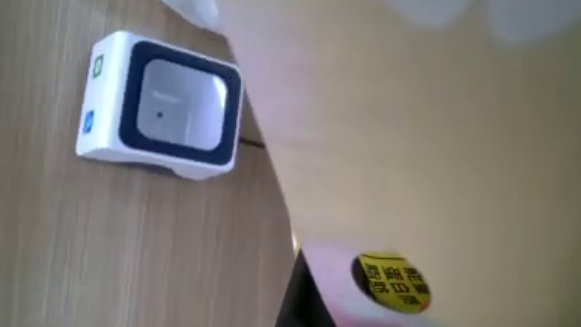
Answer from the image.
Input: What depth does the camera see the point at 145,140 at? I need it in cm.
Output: Somewhere near 39.1 cm.
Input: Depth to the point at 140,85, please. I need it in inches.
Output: 15.5 in from the camera.
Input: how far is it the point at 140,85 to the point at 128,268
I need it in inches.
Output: About 6.0 in, straight-line.
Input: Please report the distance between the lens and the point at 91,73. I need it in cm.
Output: 41.2 cm from the camera.
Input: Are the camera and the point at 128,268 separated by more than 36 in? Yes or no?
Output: No.
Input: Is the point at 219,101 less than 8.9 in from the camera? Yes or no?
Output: No.
